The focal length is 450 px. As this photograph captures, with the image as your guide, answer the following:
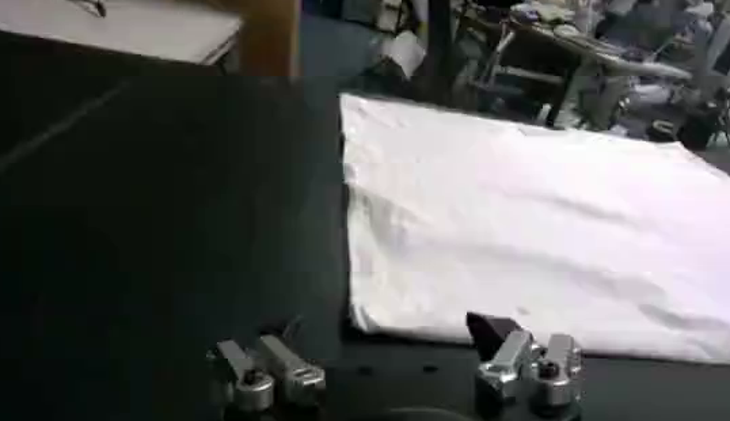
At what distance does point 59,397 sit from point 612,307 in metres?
0.384

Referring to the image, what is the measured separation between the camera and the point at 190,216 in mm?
388

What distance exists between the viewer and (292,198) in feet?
1.446

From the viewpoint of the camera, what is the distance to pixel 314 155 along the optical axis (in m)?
0.526

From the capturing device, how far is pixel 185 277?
319 millimetres

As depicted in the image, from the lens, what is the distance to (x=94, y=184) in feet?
1.326

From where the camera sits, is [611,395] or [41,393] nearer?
[41,393]

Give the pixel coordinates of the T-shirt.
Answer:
(546,226)

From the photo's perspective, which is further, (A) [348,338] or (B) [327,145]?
(B) [327,145]

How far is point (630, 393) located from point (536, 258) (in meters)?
0.141

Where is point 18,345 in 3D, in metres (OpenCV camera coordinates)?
(-0.192, 0.075, 0.246)

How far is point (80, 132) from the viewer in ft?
1.602

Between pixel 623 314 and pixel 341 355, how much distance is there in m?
0.236

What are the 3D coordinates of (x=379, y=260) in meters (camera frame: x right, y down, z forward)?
(0.012, 0.041, 0.367)

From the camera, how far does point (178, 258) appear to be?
33.6 cm

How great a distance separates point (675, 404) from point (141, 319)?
34.6cm

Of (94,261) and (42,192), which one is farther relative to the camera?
(42,192)

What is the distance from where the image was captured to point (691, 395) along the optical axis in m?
0.294
